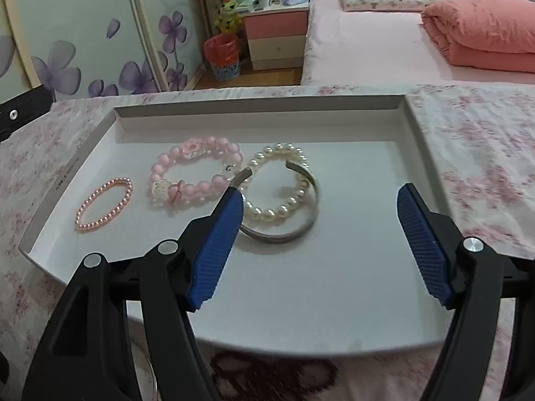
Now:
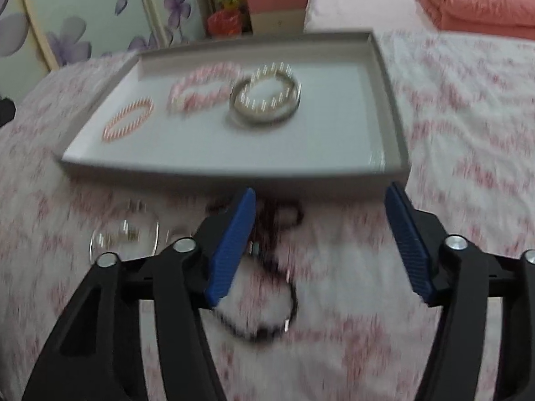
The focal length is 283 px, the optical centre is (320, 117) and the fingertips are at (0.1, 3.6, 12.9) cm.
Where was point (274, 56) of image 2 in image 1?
[280, 124]
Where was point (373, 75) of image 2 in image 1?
[408, 157]
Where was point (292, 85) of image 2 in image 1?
[308, 181]
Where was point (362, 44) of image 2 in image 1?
[391, 111]
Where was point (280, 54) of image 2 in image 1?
[289, 122]
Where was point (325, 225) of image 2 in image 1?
[363, 382]
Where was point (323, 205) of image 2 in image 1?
[359, 358]
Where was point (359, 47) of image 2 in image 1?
[388, 115]
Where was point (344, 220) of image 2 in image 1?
[386, 376]
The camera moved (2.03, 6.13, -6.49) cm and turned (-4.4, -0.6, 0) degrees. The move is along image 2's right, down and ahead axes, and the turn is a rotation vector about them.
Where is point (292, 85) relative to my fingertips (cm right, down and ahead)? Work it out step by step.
Match in image 1: (308, 181)
Lens distortion: small
Corrected for the turn = (308, 181) rotated by (4.4, 0.6, 0) degrees = (311, 158)
Parallax in y = 158 - 85 = 73 px
Pixels from centre = 158 - 117 = 41 px
Depth = (focal length * move down - pixels from centre * move ahead) / parallax = (283 * 6.13 - 41 * (-6.49)) / 73 = (1734.79 - (-266.09)) / 73 = 2000.88 / 73 = 27.4 cm
Right of the camera = (x - centre x) * depth / focal length = (292 - 320) * 27.4 / 283 = -2.7 cm
Down from the camera = (y - centre y) * depth / focal length = (85 - 117) * 27.4 / 283 = -3.1 cm
From the fingertips = (right, down, depth) - fingertips = (-2.7, -3.1, 27.4) - (0.1, 3.6, 12.9) = (-2.8, -6.7, 14.5) cm
Between the fingers? no
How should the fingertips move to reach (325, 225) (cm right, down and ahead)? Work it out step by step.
Match in image 1: (363, 382)
Lens distortion: too large to triangulate
Estimated depth ≈ 17.1 cm
Right of the camera ≈ 0.3 cm
Down from the camera ≈ 6.8 cm
From the fingertips = (right, down, depth) - fingertips = (0.3, 6.8, 17.1) - (0.1, 3.6, 12.9) = (0.2, 3.2, 4.2) cm
Between the fingers? no
